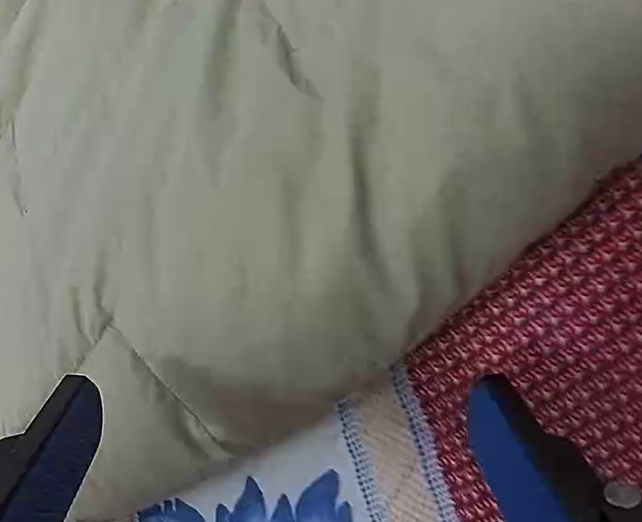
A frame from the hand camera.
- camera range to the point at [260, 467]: 7.9 inches
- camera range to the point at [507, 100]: 4.0 inches
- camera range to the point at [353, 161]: 4.6 inches
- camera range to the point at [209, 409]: 5.8 inches
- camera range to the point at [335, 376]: 5.4 inches
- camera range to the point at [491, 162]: 4.2 inches
